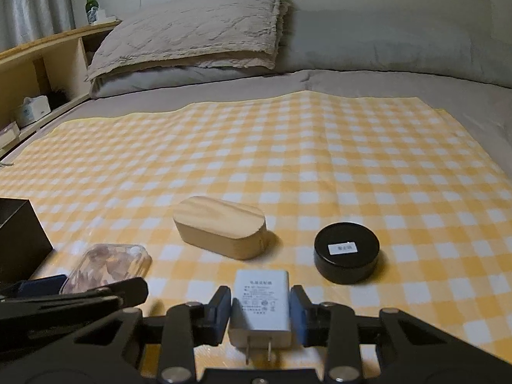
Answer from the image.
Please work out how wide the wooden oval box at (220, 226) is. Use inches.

I'd say 1.8 in.

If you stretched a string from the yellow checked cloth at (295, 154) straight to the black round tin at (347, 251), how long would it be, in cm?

Roughly 19.1 cm in a straight line.

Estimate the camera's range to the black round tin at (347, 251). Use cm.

19.7 cm, roughly.

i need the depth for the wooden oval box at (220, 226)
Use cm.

It's 22.4 cm away.

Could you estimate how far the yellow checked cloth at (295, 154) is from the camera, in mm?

355 mm from the camera.

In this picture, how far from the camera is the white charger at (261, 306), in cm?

That's 13.6 cm.

